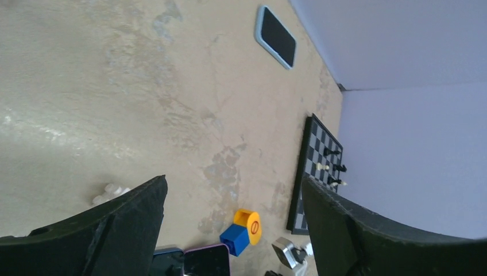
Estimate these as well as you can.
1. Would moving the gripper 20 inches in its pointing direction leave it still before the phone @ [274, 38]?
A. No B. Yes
A
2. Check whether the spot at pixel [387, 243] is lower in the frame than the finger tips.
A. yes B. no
A
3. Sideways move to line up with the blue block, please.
0.5 inches to the left.
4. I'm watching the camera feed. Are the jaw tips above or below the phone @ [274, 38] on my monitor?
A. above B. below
B
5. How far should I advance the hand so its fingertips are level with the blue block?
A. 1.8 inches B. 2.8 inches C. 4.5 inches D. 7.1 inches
B
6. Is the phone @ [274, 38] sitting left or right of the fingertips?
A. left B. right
B
